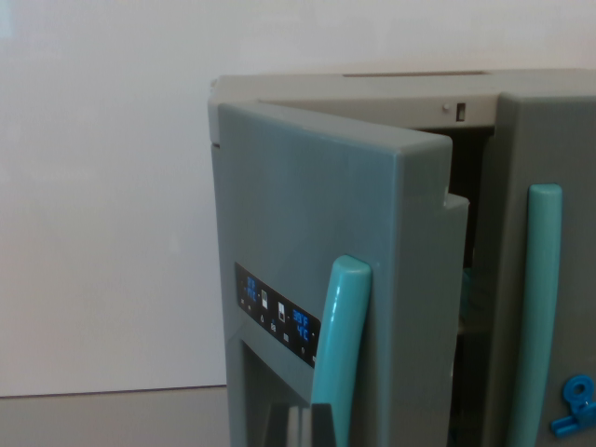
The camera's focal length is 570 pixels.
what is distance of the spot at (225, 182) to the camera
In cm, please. About 36.8 cm.
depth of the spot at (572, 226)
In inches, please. About 14.1 in.
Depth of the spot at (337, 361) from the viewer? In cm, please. About 26.0 cm.
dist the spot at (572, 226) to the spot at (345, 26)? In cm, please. About 31.4 cm.
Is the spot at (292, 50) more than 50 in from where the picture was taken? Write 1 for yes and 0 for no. 0
